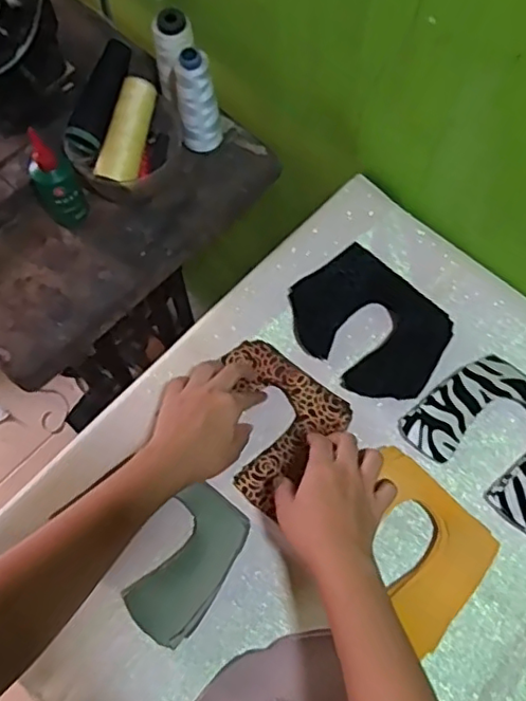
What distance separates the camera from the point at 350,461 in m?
0.513

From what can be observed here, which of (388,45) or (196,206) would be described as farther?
(196,206)

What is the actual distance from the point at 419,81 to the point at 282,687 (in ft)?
1.806

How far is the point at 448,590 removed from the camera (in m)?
0.524

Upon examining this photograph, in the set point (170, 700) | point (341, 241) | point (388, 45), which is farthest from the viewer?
point (341, 241)

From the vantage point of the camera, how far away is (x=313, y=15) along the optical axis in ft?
2.153

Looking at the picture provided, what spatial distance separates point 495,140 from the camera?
574 millimetres

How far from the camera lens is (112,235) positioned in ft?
2.367

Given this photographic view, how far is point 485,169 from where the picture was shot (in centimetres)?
60.7

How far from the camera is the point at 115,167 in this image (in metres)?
0.690

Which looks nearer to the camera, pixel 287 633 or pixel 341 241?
pixel 287 633

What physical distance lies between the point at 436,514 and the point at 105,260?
1.428 feet

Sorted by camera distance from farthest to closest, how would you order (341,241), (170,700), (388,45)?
(341,241) > (388,45) > (170,700)

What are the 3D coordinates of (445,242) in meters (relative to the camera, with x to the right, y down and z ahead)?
(0.199, -0.115, 0.700)

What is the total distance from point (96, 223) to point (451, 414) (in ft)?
1.445

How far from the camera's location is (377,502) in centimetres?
49.7

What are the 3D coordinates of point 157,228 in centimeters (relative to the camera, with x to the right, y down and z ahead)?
(-11.7, -13.2, 72.3)

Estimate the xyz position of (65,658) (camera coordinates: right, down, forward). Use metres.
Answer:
(-0.174, 0.271, 0.533)

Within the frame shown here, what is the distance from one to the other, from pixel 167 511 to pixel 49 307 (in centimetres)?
26.3

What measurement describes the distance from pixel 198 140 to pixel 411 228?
261 mm

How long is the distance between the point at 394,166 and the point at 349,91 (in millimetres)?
90

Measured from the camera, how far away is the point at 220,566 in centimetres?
54.4

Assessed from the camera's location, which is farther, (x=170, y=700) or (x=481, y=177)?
(x=481, y=177)
